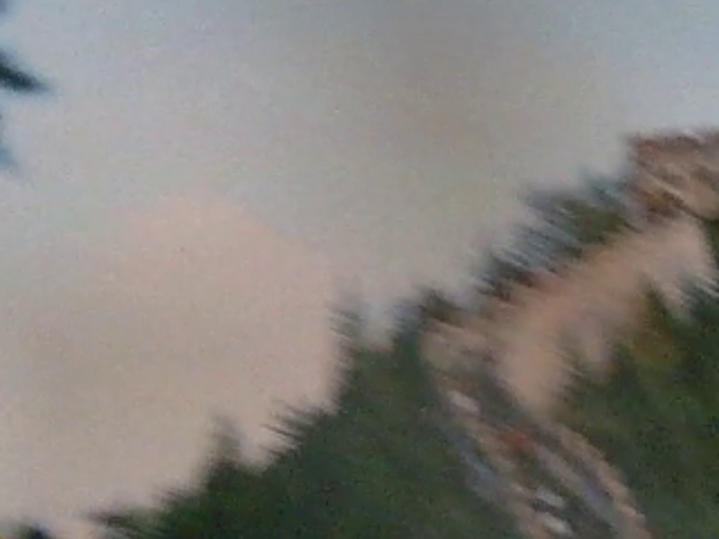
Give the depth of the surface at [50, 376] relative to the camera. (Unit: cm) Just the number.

15.2

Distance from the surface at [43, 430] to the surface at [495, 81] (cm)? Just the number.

11.3

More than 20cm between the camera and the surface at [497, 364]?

nope

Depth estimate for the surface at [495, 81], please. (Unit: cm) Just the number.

19.0

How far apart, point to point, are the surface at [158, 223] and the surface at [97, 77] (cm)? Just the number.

3.0

